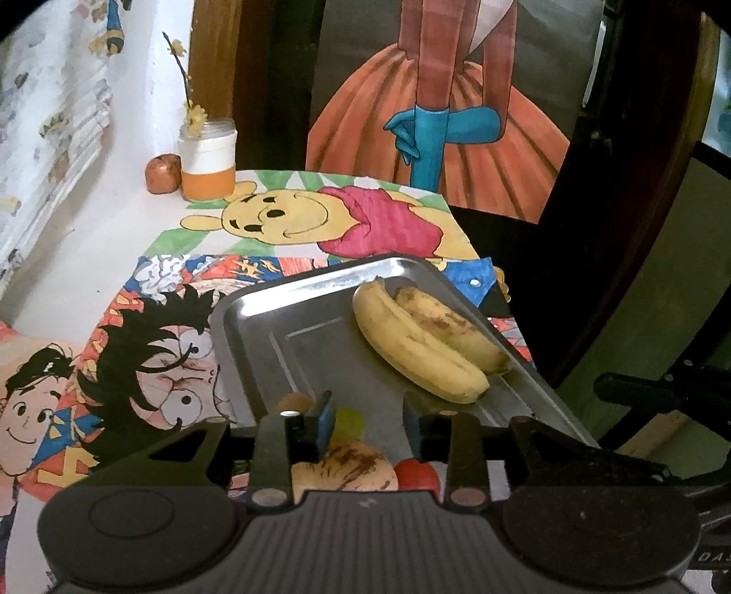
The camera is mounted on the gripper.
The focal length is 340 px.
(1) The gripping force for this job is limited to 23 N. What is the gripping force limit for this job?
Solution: The gripping force limit for this job is 23 N.
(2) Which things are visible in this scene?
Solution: A grey tray, two elongated yellow fruits, a round red item, a yellowish striped item, a white and orange jar holding a yellow flower stem, a reddish-brown round item, cartoon pictures and a black gripper are visible.
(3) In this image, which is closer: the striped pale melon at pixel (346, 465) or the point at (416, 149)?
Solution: the striped pale melon at pixel (346, 465)
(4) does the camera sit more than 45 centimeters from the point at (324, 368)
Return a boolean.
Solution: false
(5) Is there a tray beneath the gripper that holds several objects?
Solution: Yes, a grey tray holding several objects is in view.
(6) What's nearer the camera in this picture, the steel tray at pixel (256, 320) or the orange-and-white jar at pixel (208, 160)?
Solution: the steel tray
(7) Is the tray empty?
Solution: No, the tray contains several objects.
